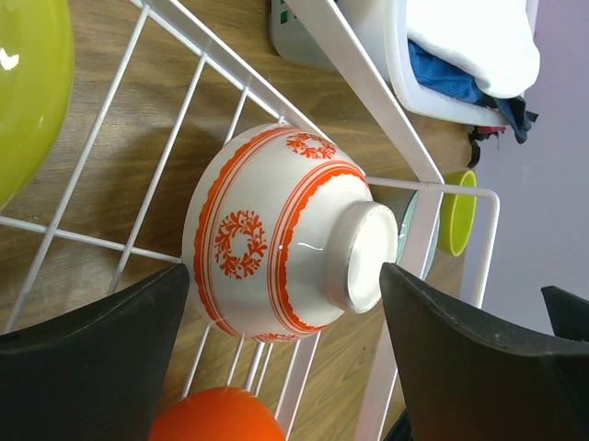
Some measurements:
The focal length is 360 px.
Q1. Give me the depth of the lime bowl at (28, 83). No need to be exact.
A1. The distance from the camera to the lime bowl at (28, 83) is 6 cm.

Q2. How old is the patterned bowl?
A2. I can't tell its age from the photo.

Q3. For my depth test, please say which of the orange bowl at (216, 415) and the spot at pixel (43, 329) is the farther object.
A3. Between the orange bowl at (216, 415) and the spot at pixel (43, 329), the greater distance from the camera belongs to the orange bowl at (216, 415).

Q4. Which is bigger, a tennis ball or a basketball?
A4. A basketball

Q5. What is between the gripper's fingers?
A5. A white bowl with orange patterns

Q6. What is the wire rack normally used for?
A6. It is normally used for holding dishes while they dry.

